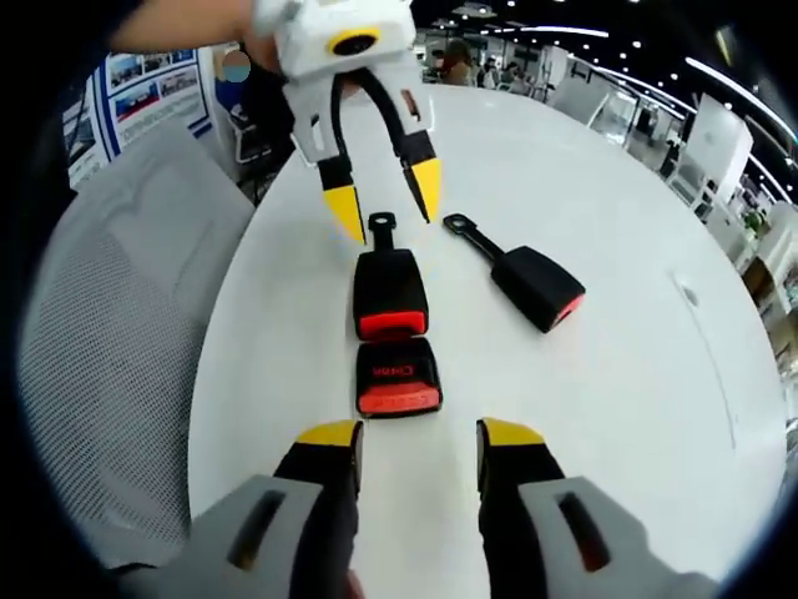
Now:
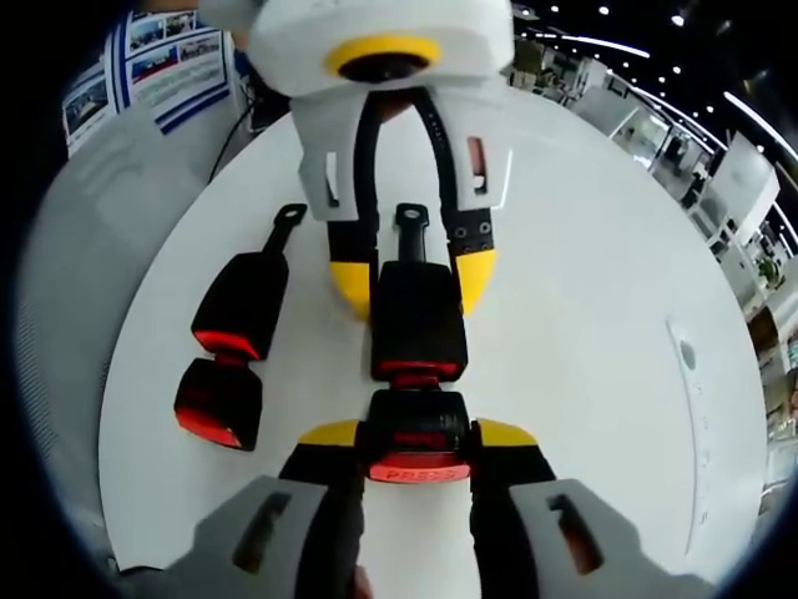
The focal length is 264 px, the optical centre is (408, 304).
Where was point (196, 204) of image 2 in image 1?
[257, 220]
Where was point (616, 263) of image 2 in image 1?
[624, 236]
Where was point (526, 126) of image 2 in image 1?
[522, 130]
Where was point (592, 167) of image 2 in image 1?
[584, 160]
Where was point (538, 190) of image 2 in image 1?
[555, 187]
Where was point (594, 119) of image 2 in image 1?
[569, 109]
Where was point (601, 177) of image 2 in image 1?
[593, 167]
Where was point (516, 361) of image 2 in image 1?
[587, 306]
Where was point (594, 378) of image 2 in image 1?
[633, 313]
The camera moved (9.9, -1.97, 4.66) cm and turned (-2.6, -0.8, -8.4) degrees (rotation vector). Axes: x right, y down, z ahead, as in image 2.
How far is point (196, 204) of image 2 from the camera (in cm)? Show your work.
Same point in image 1: (257, 220)
Lens distortion: too large to triangulate
Depth ≈ 23.5 cm
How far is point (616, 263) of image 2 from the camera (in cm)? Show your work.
Same point in image 1: (624, 236)
Lens distortion: too large to triangulate
Depth ≈ 22.9 cm
